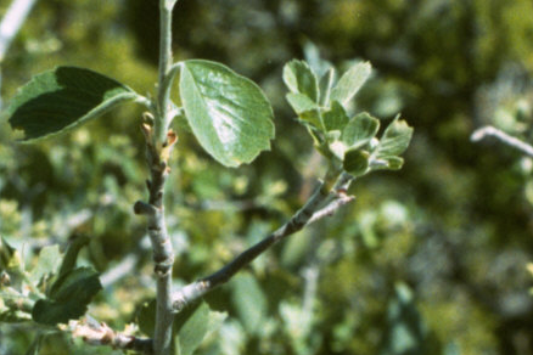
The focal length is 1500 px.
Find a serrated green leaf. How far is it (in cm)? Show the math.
Location: (65, 100)
Opposite edges: (7, 116), (125, 85)
Size in pixels = sqrt((125 - 7)**2 + (116 - 85)**2) = 122 px
True size ~ 2.2 cm
Depth = focal length * true size / size in pixels = 1500 * 2.2 / 122 = 27.0 cm
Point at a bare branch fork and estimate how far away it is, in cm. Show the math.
Location: (292, 225)
Opposite edges: (173, 308), (343, 189)
Size in pixels = sqrt((343 - 173)**2 + (308 - 189)**2) = 208 px
True size ~ 3.8 cm
Depth = focal length * true size / size in pixels = 1500 * 3.8 / 208 = 27.4 cm
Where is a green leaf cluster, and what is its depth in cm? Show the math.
Location: (337, 122)
Opposite edges: (289, 62), (393, 169)
Size in pixels = sqrt((393 - 289)**2 + (169 - 62)**2) = 149 px
True size ~ 2.7 cm
Depth = focal length * true size / size in pixels = 1500 * 2.7 / 149 = 27.2 cm
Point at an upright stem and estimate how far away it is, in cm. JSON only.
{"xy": [161, 347], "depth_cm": 28.2}
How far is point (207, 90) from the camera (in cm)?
26.6
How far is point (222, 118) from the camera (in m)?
0.267
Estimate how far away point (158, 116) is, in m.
0.259
